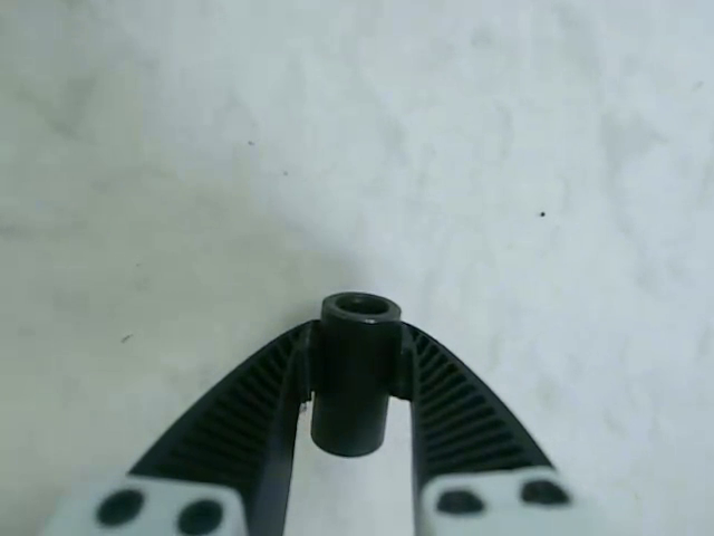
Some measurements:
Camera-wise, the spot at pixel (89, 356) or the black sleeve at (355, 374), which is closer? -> The black sleeve at (355, 374) is closer.
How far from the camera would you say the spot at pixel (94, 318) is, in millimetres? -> About 135mm.
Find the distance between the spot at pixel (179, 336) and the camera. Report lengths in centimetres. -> 13.7cm from the camera.
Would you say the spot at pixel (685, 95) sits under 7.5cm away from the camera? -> No
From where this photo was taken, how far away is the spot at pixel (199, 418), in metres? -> 0.094m.
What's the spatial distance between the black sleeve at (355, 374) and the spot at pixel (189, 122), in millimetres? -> They're about 74mm apart.
